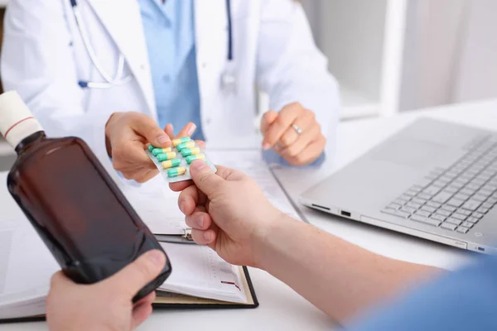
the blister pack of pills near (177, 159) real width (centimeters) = 6
